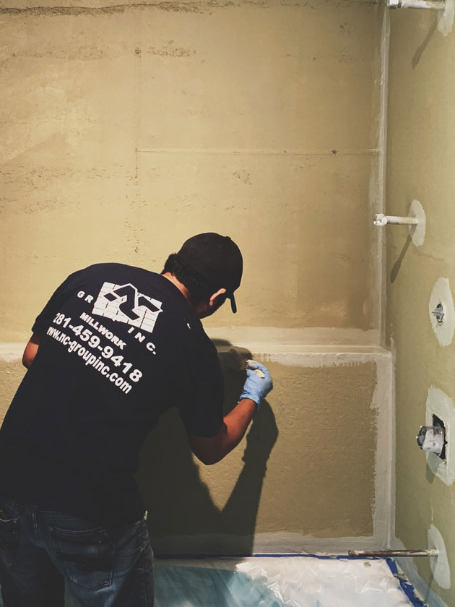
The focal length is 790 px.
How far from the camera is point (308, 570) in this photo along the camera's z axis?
2292 millimetres

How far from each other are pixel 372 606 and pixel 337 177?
120cm

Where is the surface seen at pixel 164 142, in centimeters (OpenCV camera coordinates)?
(-19, -48, 232)

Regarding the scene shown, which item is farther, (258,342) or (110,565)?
(258,342)

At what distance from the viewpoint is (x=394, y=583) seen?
7.27 ft

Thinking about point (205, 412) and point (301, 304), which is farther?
point (301, 304)

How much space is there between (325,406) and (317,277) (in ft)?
1.26

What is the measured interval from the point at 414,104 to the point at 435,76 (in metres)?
0.16

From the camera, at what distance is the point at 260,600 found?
7.47ft

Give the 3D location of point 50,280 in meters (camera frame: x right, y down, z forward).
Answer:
(-0.53, -0.07, 2.33)

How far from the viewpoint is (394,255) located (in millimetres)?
2359

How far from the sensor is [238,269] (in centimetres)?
193

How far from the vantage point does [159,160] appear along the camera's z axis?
2320mm

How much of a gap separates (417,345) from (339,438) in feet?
1.33

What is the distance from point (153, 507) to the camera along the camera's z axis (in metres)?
2.38

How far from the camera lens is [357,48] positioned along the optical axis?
2.36 metres

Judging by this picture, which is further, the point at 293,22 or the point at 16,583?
the point at 293,22

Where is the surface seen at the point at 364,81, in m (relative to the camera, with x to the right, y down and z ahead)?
(0.41, -0.67, 2.37)

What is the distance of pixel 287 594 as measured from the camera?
2277 mm

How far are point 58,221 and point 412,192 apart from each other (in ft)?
3.33

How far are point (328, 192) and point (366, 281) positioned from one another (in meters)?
0.30
